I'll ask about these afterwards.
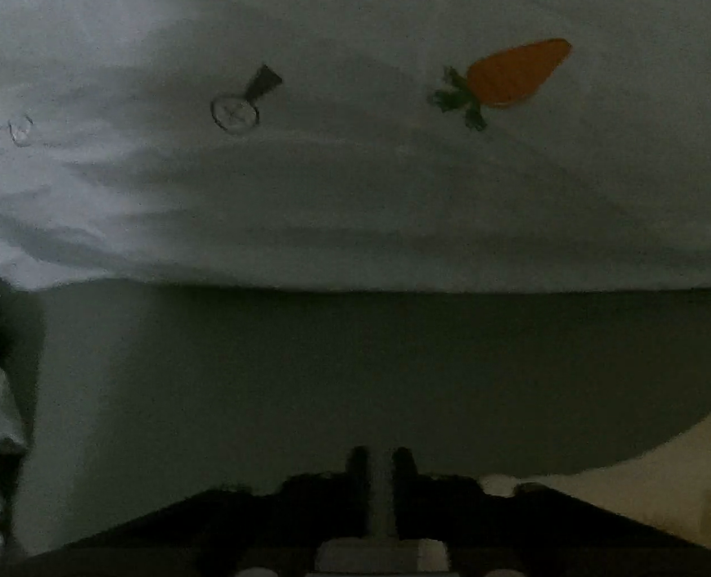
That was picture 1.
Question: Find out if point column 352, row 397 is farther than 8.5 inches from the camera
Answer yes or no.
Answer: No

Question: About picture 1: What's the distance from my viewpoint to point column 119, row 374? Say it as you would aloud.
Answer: Eight inches

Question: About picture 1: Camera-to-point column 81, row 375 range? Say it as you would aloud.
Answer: Eight inches

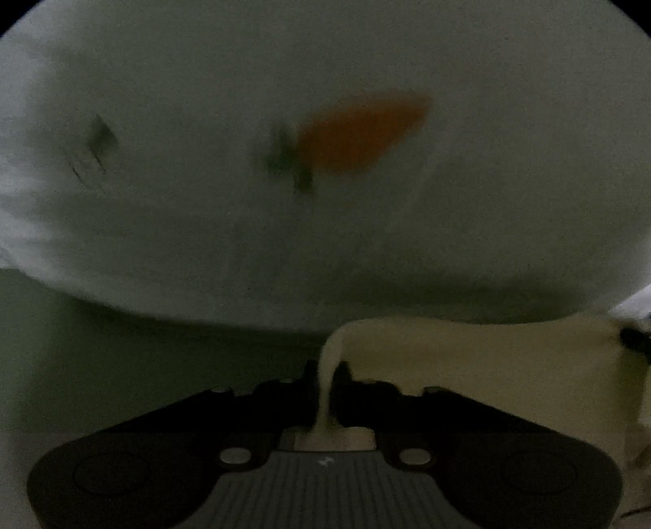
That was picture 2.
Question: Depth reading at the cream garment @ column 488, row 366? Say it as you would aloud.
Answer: Seven inches

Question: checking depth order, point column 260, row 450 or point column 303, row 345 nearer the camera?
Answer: Point column 260, row 450

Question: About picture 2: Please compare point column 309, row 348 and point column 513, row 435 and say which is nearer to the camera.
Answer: Point column 513, row 435

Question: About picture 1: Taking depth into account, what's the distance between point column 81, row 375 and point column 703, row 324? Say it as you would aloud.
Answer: Fourteen inches

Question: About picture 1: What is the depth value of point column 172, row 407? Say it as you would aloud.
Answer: Seven inches

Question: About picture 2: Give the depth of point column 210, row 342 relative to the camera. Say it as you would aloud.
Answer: Seven inches

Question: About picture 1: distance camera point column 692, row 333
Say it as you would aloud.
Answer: Seven inches

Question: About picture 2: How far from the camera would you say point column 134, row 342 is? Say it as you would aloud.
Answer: Six inches

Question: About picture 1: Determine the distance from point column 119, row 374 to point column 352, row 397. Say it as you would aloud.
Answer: Five inches

